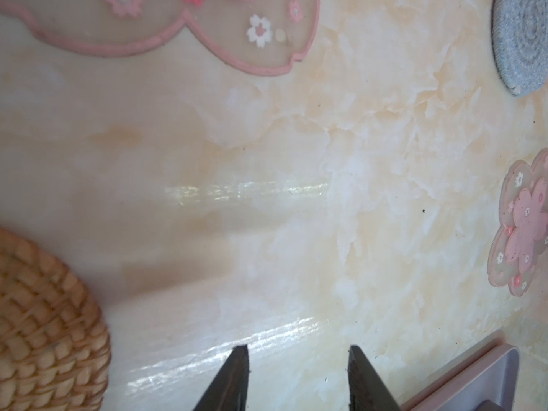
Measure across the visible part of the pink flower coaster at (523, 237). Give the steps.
Actual span ~ 14.7 cm
Edges: (511, 293), (538, 153)
Apparent span = sqrt((538 - 511)**2 + (293 - 153)**2) = 143 px
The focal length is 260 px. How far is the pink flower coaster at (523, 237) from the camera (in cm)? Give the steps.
Depth = focal length * actual span / apparent span = 260 * 14.7 / 143 = 26.7 cm
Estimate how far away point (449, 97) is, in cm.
18.5
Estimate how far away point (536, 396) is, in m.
0.403
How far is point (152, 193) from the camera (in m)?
0.102
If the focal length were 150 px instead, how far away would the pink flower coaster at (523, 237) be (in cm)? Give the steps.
Depth = focal length * actual span / apparent span = 150 * 14.7 / 143 = 15.4 cm
